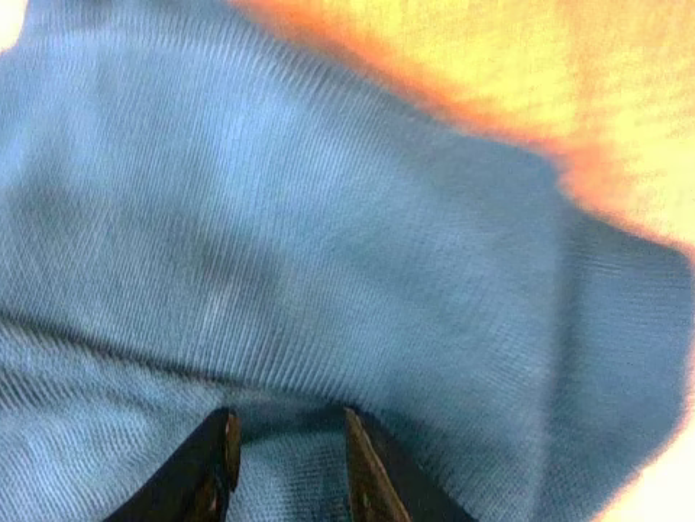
Prompt: the move, not forward, that aims the claw at the blue garment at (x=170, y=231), in centimeters?
Response: 3.2 left, 2.8 up

Prompt: would 10 centimetres of forward travel leave the gripper short of the blue garment
Response: Nope

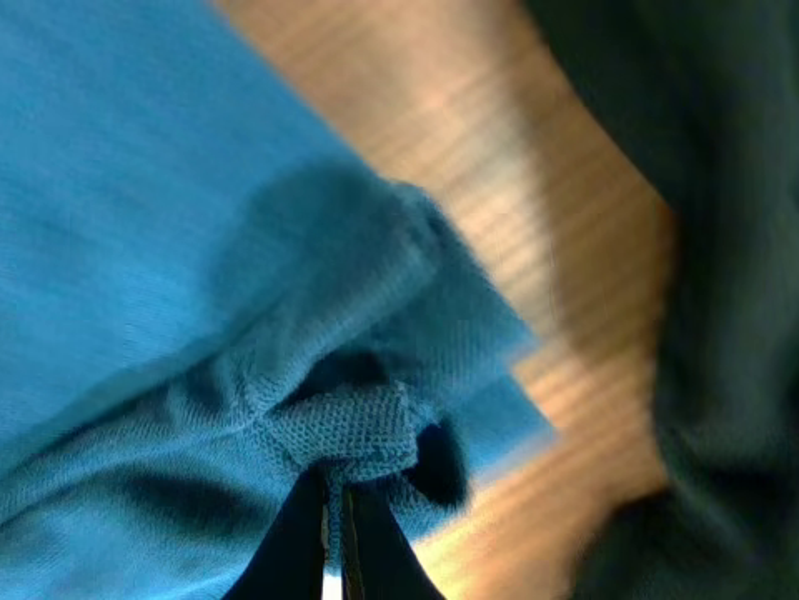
Prompt: the move, not forward, that aims the claw at the dark grey-green garment at (x=723, y=84), in centimeters?
Response: 5.9 right, 6.7 up

Prompt: would 1.4 centimetres of forward travel leave the gripper short of the blue garment at (x=112, y=249)
Response: Yep

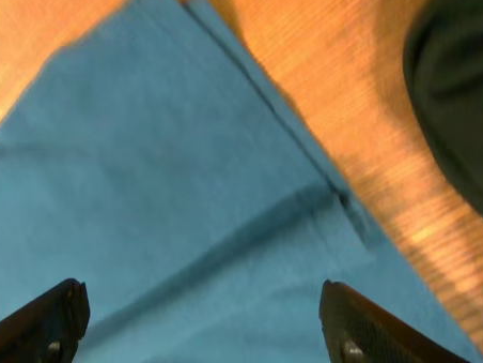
Prompt: the move, not forward, that aims the claw at the black garment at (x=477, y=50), in centimeters?
Response: 12.8 right, 5.5 up

Prompt: would 10 centimetres of forward travel leave the gripper short of the blue cloth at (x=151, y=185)
Response: Yep

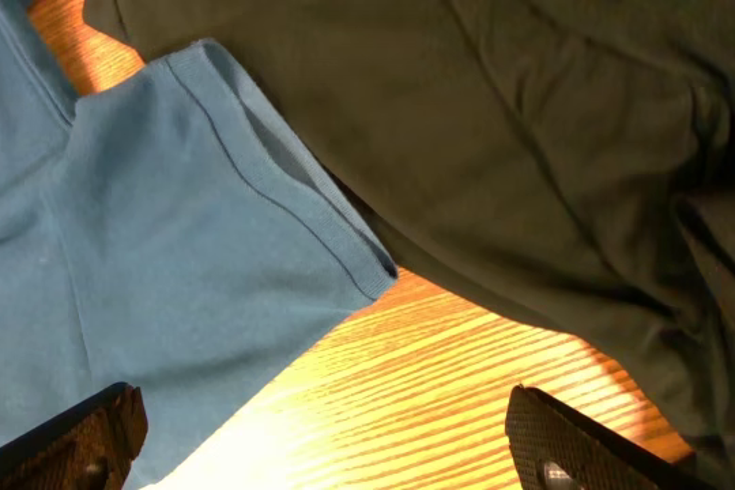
Prompt: the move, not forward, that aims the claw at the dark grey-green garment at (x=521, y=123), in centimeters?
Response: 10.2 right, 3.3 up

Prompt: would 20 centimetres of forward travel leave the gripper short of the dark grey-green garment at (x=521, y=123)
Response: Nope

